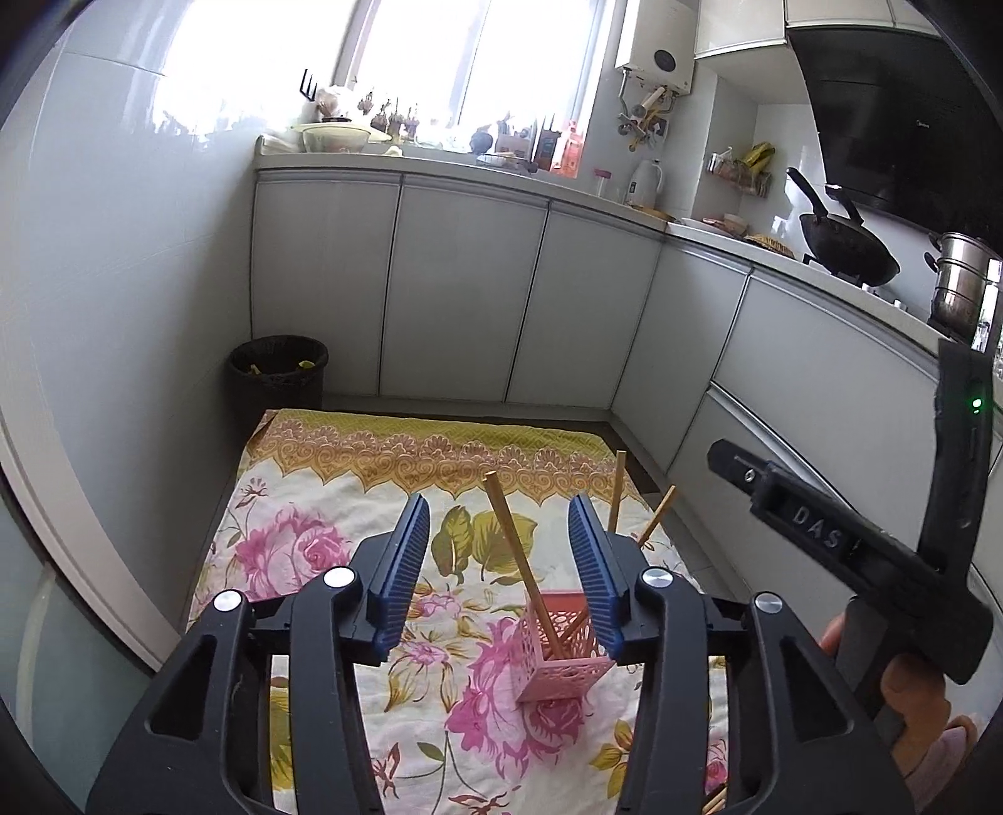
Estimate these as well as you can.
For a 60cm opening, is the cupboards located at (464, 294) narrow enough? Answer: Yes.
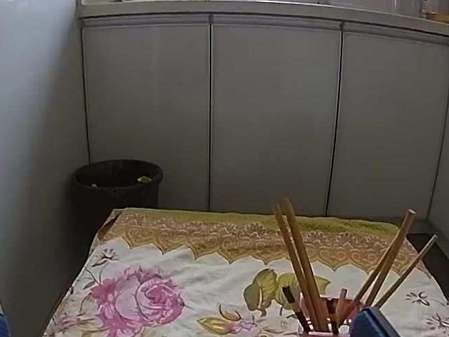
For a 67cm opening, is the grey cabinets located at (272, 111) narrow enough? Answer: Yes.
